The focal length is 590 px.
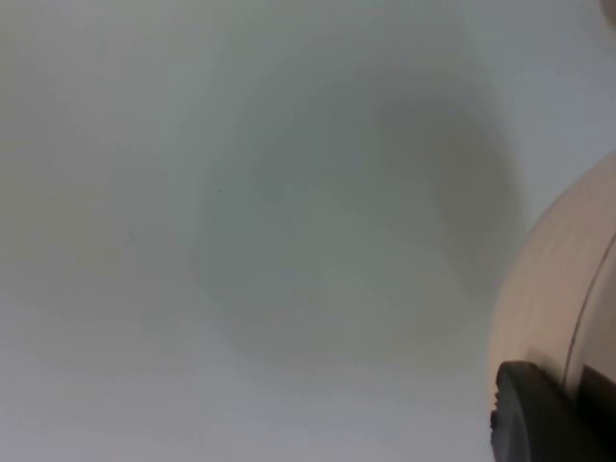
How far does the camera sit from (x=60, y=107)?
213 mm

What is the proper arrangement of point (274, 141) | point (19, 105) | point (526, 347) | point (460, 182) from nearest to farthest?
point (526, 347) < point (19, 105) < point (274, 141) < point (460, 182)

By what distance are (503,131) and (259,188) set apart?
11.4 cm

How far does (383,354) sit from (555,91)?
143 millimetres

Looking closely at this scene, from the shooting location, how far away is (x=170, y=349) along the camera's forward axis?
226mm

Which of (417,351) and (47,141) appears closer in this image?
(47,141)

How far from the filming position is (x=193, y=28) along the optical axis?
8.89 inches

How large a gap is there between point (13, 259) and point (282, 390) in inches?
4.39

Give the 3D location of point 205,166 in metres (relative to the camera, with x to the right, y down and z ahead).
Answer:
(-0.041, -0.029, 0.228)

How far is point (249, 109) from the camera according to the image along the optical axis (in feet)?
0.76

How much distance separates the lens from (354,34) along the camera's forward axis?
0.24 meters

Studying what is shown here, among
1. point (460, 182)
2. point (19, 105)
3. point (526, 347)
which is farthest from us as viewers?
point (460, 182)

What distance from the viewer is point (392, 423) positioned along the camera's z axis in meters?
0.25

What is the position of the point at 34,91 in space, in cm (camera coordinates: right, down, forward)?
(-9.8, -5.3, 21.1)

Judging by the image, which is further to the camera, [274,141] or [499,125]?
[499,125]

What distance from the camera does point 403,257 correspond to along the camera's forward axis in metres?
0.25

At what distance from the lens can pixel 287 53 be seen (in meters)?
0.24

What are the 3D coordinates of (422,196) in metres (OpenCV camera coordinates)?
(0.047, -0.019, 0.251)

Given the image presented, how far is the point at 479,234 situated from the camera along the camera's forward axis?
0.26m

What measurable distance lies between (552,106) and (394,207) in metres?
0.09

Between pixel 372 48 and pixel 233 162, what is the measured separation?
76 mm

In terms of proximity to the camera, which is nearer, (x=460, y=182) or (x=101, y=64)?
(x=101, y=64)

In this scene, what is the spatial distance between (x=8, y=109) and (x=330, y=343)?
0.15m
